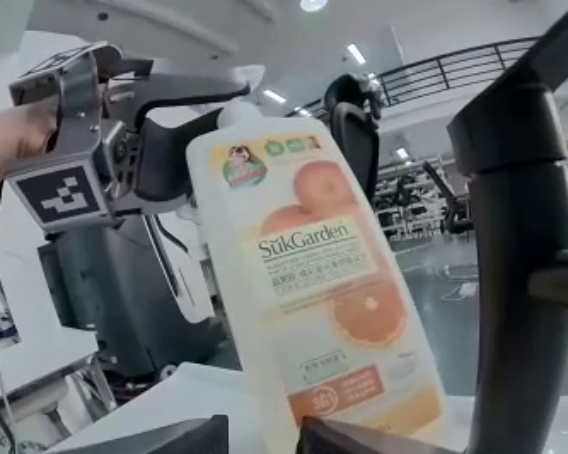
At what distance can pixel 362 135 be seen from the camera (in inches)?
39.11

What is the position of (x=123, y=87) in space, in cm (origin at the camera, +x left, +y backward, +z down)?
(11.4, -16.9, -10.9)

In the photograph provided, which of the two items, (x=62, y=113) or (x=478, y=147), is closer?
(x=478, y=147)

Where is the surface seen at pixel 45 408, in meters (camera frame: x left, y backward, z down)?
(0.757, -0.476, 0.523)

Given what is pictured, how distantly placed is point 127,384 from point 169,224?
36.99 inches

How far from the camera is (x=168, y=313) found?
125.1cm

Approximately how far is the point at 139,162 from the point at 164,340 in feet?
4.184

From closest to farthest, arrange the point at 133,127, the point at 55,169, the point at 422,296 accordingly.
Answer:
the point at 55,169, the point at 133,127, the point at 422,296

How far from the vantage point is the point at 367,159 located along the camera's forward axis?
1.085 m

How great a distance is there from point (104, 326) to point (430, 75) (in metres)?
6.696

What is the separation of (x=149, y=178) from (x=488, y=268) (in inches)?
8.41

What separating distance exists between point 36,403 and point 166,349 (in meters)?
0.741

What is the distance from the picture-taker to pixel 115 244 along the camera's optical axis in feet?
3.660

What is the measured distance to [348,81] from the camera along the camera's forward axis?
0.919 metres

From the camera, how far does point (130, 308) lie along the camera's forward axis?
1.081 m

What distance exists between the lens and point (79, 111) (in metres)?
0.139

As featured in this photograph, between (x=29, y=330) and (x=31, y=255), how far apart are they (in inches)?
16.69

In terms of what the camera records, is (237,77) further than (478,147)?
Yes

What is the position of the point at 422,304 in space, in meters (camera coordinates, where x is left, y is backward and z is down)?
(-0.943, -1.583, 0.484)

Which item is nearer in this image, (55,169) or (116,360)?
(55,169)

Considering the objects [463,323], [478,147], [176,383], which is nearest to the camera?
[478,147]

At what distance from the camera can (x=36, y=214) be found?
135 millimetres

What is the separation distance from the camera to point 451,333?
1111 mm
